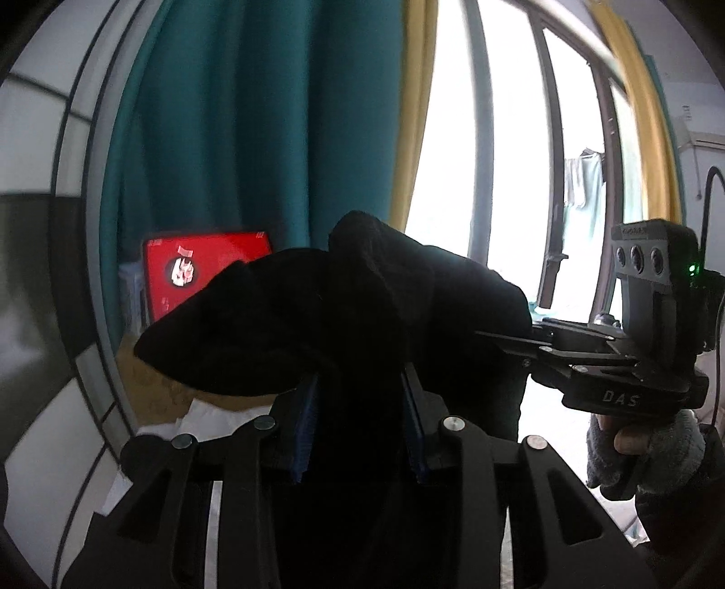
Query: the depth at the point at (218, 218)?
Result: roughly 457 mm
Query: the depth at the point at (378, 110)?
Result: roughly 390 mm
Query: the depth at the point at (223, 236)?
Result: roughly 435 mm
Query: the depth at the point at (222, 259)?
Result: roughly 425 mm
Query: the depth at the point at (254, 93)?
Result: roughly 366 mm
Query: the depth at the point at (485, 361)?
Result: roughly 169 mm
